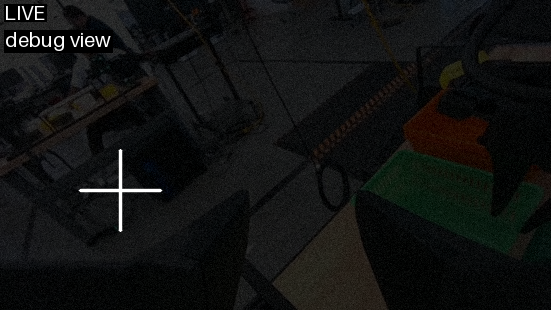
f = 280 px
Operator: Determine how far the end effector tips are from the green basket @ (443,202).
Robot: Distance from the fingertips to the green basket @ (443,202): 31.8 cm.
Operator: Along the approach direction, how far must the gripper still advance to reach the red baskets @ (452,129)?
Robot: Only counting the approach direction, the red baskets @ (452,129) are forward of the fingertip plane by 31.3 cm.
